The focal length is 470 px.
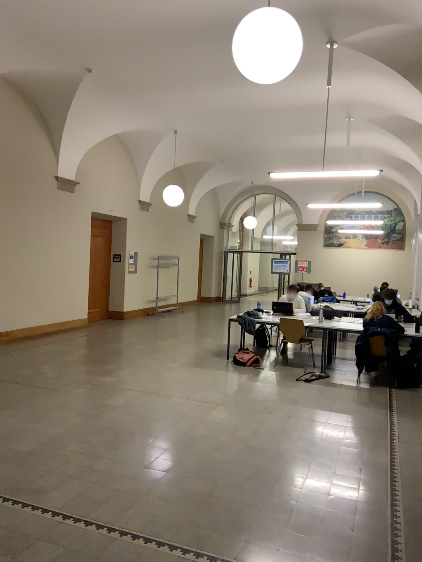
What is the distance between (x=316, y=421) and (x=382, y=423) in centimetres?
68

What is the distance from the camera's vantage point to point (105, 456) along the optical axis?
12.5 ft

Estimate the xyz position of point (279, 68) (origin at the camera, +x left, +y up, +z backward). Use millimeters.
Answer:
(-475, 1426, -3217)

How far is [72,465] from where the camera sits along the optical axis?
3.62 m

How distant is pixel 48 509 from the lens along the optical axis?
299 centimetres

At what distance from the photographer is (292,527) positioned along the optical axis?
116 inches

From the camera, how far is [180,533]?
2.80m

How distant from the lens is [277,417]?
4.93 metres

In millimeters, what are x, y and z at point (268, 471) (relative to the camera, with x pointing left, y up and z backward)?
(-455, -1548, -3664)

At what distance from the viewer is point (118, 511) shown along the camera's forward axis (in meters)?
3.01

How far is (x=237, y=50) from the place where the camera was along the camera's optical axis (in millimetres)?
3154

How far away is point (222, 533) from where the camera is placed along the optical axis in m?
2.82

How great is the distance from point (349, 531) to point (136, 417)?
2444mm

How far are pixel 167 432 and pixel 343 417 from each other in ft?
6.27

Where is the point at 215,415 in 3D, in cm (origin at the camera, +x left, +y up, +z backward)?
(-6, -148, -493)
